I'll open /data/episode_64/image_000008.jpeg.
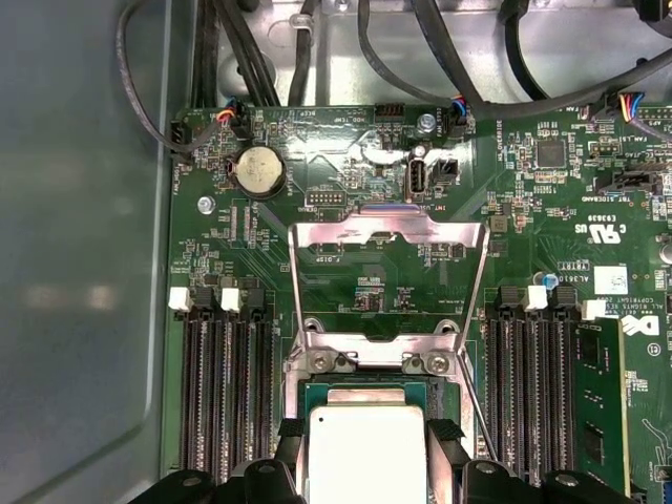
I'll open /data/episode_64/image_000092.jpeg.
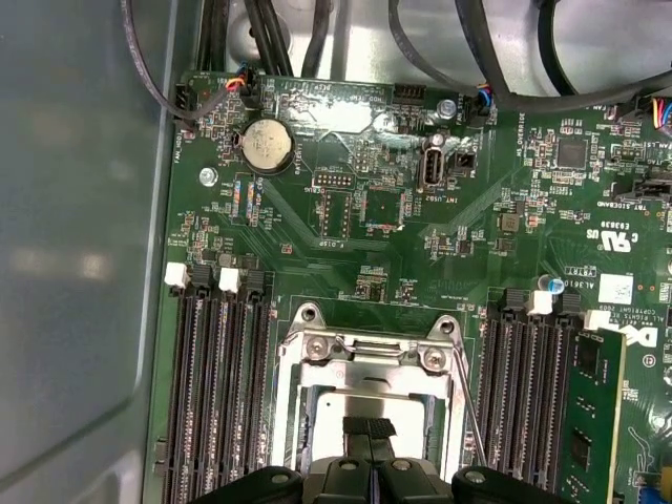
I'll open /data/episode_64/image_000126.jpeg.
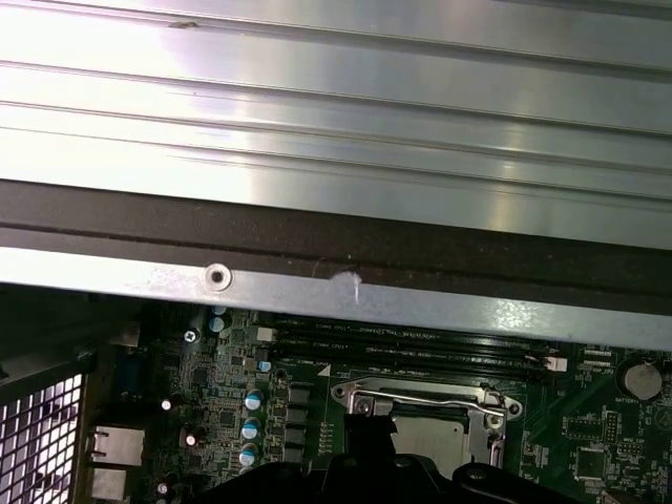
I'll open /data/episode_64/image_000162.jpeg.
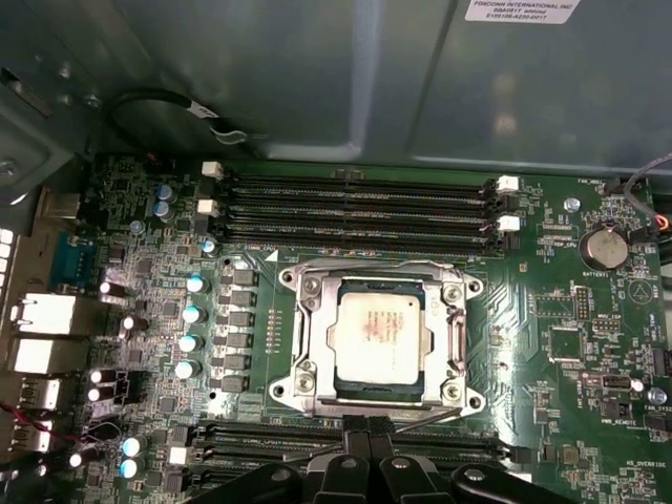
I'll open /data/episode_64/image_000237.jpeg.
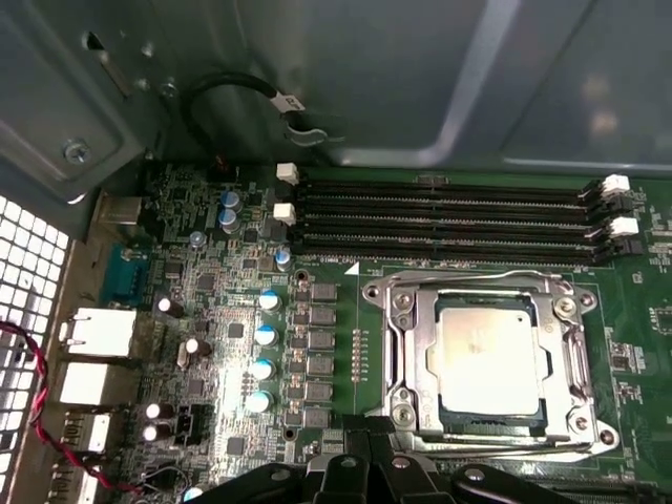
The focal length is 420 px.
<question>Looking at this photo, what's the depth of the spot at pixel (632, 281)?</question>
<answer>18.5 cm</answer>
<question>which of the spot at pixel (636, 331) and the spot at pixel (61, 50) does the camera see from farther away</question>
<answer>the spot at pixel (636, 331)</answer>
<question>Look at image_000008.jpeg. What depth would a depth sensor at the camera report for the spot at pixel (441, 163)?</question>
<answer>16.9 cm</answer>
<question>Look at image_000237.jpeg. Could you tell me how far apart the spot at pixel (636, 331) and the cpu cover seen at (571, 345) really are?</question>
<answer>3.4 cm</answer>
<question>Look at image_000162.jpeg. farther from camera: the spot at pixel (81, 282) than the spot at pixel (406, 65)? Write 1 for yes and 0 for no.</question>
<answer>1</answer>
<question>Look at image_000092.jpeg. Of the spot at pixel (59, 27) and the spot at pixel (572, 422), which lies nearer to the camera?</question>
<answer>the spot at pixel (59, 27)</answer>
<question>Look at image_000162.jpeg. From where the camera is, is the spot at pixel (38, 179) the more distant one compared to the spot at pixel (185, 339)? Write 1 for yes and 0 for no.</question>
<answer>0</answer>
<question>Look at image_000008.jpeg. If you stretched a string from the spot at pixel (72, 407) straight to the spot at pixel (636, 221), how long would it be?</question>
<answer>21.6 cm</answer>
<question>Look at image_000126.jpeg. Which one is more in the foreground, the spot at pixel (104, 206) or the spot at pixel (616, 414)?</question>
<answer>the spot at pixel (104, 206)</answer>
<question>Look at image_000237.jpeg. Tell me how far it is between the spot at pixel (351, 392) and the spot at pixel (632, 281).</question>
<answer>13.6 cm</answer>
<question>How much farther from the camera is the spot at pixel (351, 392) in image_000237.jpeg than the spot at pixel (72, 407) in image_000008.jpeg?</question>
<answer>4.8 cm</answer>
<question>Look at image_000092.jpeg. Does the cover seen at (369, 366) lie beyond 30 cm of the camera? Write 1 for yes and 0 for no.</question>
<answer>0</answer>
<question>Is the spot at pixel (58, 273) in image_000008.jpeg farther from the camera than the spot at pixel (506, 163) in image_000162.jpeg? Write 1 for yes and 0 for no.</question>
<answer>0</answer>
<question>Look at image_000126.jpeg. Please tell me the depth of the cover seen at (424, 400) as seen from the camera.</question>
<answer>21.8 cm</answer>
